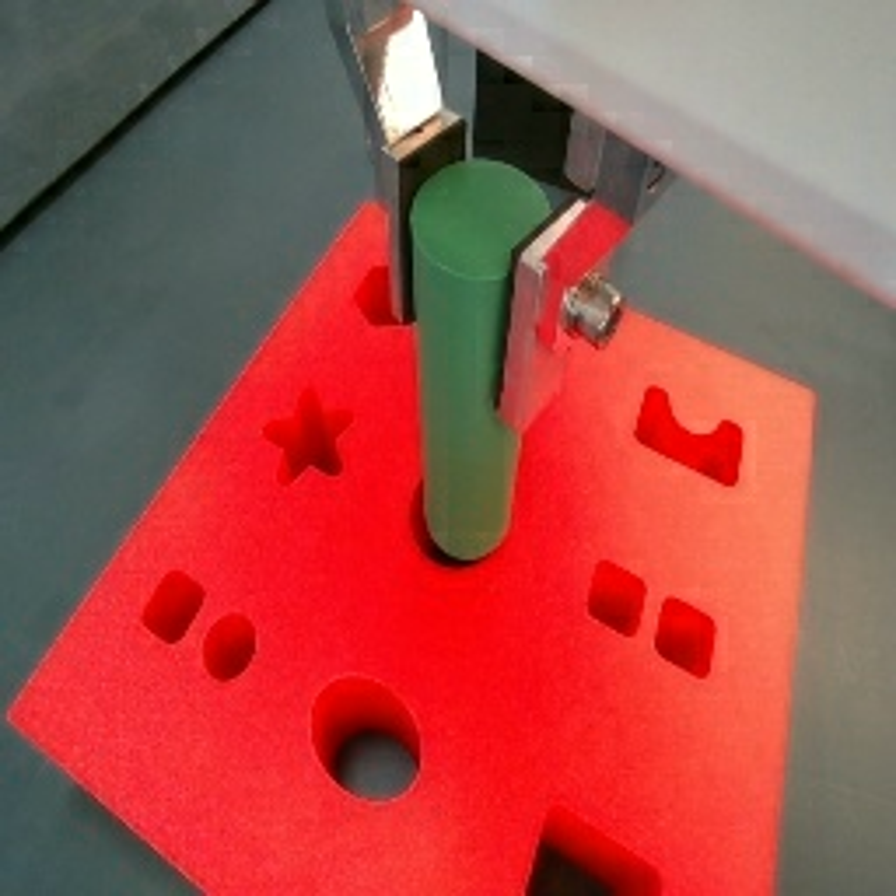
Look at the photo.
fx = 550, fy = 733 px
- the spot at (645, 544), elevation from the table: 48 mm
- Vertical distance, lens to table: 228 mm
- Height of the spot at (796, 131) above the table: 193 mm
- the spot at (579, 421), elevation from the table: 48 mm
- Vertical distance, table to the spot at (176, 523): 48 mm
